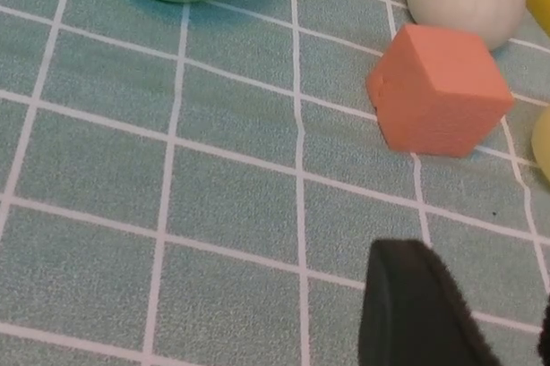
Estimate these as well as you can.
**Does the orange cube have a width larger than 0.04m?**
yes

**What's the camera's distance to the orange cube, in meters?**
0.295m

